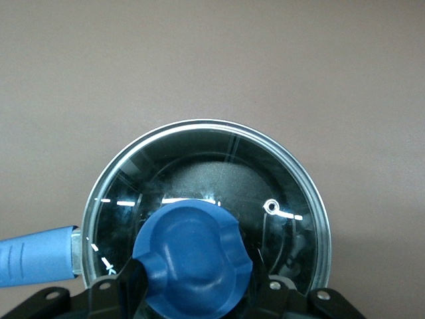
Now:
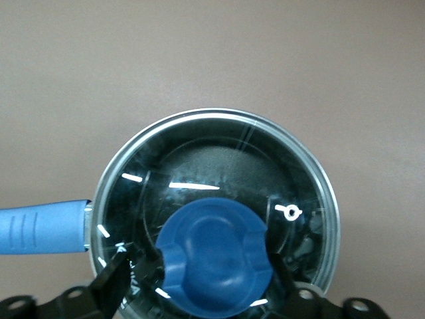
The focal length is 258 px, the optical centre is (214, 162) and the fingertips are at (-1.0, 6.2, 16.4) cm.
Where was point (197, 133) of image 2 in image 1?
[183, 149]
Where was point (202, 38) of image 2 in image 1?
[176, 64]
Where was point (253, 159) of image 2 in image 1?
[240, 170]
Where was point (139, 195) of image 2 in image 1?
[132, 217]
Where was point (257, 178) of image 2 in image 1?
[245, 188]
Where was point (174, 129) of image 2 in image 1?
[156, 145]
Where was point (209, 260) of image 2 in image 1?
[188, 264]
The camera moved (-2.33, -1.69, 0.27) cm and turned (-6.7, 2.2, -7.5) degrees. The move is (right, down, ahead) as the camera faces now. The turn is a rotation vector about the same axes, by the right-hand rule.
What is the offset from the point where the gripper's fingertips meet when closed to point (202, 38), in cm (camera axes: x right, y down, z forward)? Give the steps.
Same point in image 1: (176, 64)
Lens distortion: small
Without the rotation = (176, 64) rotated by (6.7, -2.2, 7.5) degrees = (179, 22)
Disparity in x = 179 - 202 = -23 px
Pixels from centre = 179 - 214 = -35 px
Depth = (focal length × move right - pixels from centre × move ahead) / disparity = (258 × (-2.33) - (-35) × 0.27) / (-23) = (-601.14 - (-9.45)) / (-23) = -591.69 / (-23) = 25.7 cm
Right of the camera = (x - centre x) × depth / focal length = (202 - 214) × 25.7 / 258 = -1.2 cm
Down from the camera = (y - centre y) × depth / focal length = (38 - 162) × 25.7 / 258 = -12.4 cm
From the fingertips = (right, down, depth) - fingertips = (-1.2, -12.4, 25.7) - (-1.0, 6.2, 16.4) = (-0.2, -18.6, 9.3) cm
Between the fingers? no
